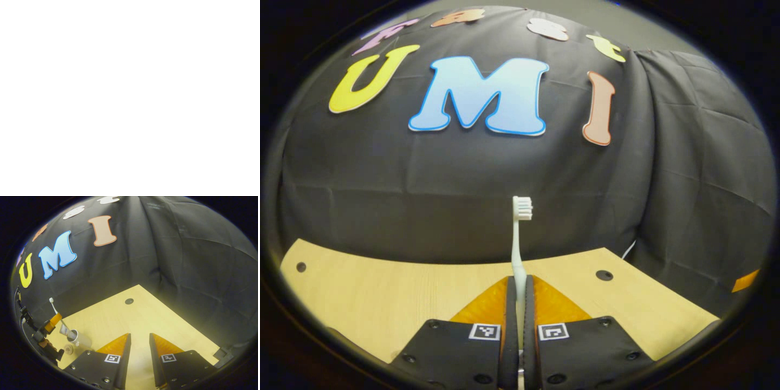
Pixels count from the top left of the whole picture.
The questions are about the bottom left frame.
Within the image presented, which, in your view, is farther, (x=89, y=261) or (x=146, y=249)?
(x=146, y=249)

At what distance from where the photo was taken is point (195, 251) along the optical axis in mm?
310

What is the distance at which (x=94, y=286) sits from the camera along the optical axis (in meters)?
0.599

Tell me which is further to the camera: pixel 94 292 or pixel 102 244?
pixel 94 292

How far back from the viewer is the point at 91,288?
1.958ft

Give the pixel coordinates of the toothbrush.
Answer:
[54,306]

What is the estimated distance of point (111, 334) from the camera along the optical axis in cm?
35.5

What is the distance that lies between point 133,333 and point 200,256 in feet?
1.725

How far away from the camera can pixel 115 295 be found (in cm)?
63.3

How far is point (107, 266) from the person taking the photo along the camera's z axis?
0.579 meters

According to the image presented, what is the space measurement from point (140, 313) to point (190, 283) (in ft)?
1.153

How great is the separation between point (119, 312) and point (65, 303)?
46.4cm

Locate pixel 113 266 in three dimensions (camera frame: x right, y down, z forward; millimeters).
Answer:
(-113, -214, 598)

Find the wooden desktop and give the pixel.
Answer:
(134,317)

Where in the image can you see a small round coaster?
(68,349)

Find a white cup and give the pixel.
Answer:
(81, 340)

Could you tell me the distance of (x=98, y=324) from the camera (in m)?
0.423

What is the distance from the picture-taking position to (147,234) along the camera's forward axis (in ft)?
1.715

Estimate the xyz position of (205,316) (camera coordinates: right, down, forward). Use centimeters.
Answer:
(46.0, 14.5, 36.4)

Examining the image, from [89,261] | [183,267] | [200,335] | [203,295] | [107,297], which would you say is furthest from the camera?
[107,297]

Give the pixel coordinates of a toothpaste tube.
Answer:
[65,330]

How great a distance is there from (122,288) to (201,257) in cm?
59.8
